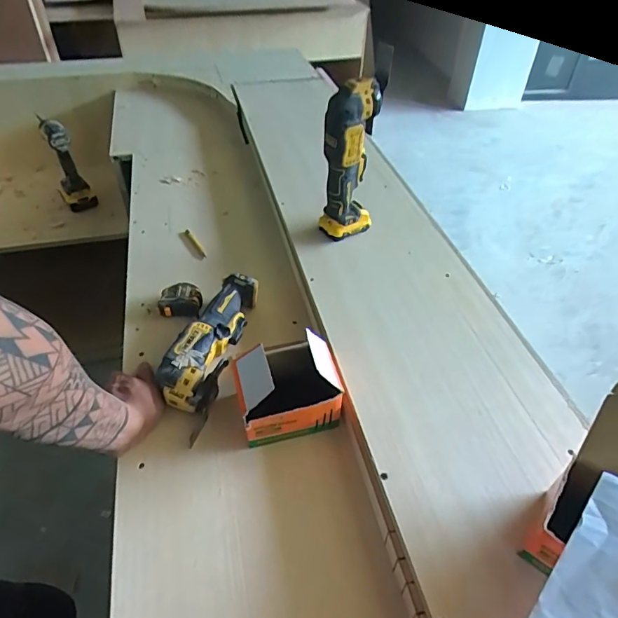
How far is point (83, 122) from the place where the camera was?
138.0 centimetres

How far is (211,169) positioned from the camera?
1.145 m

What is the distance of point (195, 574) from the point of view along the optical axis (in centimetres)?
52.0

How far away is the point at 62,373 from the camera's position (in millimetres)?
429

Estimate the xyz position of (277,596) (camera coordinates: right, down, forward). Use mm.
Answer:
(-35, 315, 513)

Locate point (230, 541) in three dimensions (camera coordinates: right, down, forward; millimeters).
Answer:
(-91, 272, 547)

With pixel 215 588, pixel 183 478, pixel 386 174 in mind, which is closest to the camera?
pixel 215 588

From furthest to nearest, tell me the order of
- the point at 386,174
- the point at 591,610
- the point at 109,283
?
1. the point at 109,283
2. the point at 386,174
3. the point at 591,610

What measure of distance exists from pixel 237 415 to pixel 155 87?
1.154 m

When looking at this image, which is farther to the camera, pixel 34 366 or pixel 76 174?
pixel 76 174

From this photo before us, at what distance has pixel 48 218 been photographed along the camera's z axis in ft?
4.425

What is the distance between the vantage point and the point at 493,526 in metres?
0.509

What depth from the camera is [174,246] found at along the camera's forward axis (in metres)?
0.919

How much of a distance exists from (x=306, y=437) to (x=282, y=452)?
0.124 feet

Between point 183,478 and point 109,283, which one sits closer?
point 183,478

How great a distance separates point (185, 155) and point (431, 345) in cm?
81.5

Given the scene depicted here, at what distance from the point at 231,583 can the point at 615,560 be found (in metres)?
0.380

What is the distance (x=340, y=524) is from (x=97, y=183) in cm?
121.4

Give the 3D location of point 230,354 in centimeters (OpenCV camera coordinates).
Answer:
(-12.1, 7.0, 72.7)

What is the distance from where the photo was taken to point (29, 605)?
0.666 meters

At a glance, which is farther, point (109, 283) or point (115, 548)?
point (109, 283)

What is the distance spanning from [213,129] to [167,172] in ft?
0.748

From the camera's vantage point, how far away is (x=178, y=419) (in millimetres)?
624
